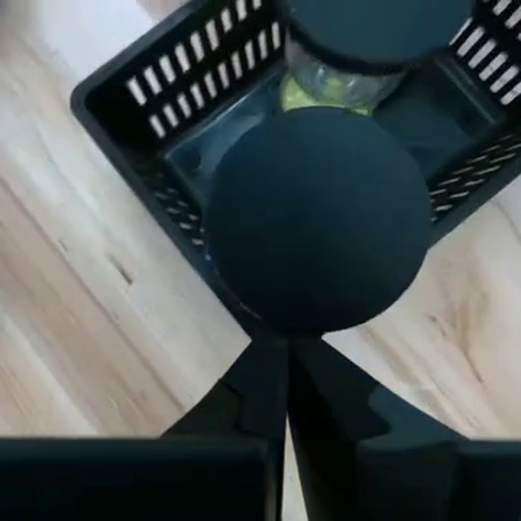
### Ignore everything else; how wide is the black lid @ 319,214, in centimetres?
4.3 cm

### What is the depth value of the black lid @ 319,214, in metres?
0.091 m

